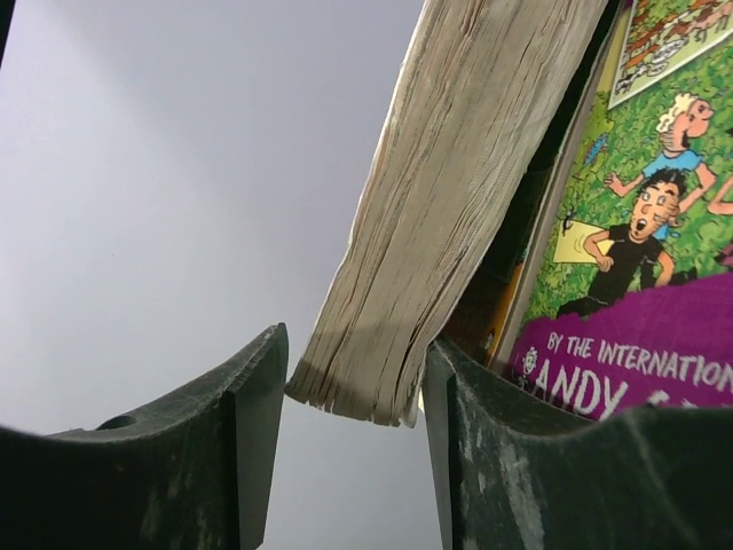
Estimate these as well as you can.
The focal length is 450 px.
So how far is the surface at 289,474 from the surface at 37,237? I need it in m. 0.441 meters
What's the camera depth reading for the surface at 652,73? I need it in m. 0.104 meters
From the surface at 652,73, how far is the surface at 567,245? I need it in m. 0.044 meters
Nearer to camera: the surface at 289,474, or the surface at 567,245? the surface at 567,245
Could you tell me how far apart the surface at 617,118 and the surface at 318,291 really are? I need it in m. 0.489 meters
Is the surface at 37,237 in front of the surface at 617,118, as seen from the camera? no
